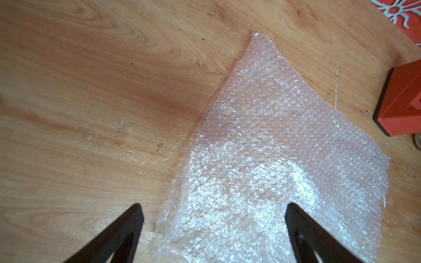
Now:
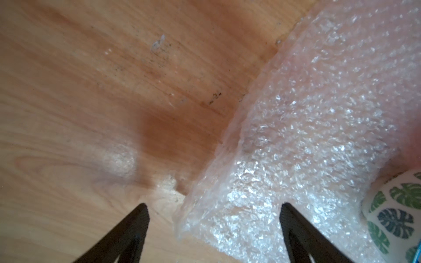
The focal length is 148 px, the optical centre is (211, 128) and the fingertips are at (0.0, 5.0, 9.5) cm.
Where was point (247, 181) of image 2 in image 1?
[200, 209]
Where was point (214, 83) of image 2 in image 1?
[156, 139]
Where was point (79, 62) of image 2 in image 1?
[72, 147]
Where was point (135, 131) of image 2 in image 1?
[109, 180]
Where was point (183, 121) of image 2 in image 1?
[140, 166]
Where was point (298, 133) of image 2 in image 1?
[226, 167]
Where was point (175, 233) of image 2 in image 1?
[152, 260]
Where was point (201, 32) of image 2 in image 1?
[144, 114]
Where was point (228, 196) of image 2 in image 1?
[189, 224]
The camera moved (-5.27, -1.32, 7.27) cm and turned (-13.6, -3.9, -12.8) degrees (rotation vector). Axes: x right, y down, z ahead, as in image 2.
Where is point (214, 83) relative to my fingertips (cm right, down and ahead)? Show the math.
Match in image 1: (156, 139)
Lens distortion: small
Without the rotation = (156, 139) rotated by (13.6, 3.9, 12.8) degrees = (169, 93)
Disparity in x = 169 - 214 = -45 px
Pixels from centre = 169 - 211 = -42 px
Depth = (focal length · move right - pixels from centre · move ahead) / disparity = (148 · (-5.27) - (-42) · 7.27) / (-45) = (-779.96 - (-305.34)) / (-45) = -474.62 / (-45) = 10.5 cm
Right of the camera ≈ 0.2 cm
Down from the camera ≈ -3.0 cm
From the fingertips = (right, down, depth) - fingertips = (0.2, -3.0, 10.5) - (0.0, 5.0, 9.5) = (0.2, -8.0, 1.0) cm
Would closing now pinch that exact spot? no
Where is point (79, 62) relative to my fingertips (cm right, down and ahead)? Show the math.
Match in image 1: (72, 147)
Lens distortion: small, but non-square pixels can throw off triangulation
Depth by eye ≈ 8.8 cm
Right of the camera ≈ -7.9 cm
Down from the camera ≈ -3.7 cm
From the fingertips = (right, down, depth) - fingertips = (-7.9, -3.7, 8.8) - (0.0, 5.0, 9.5) = (-7.9, -8.7, -0.7) cm
Would closing now pinch that exact spot? no
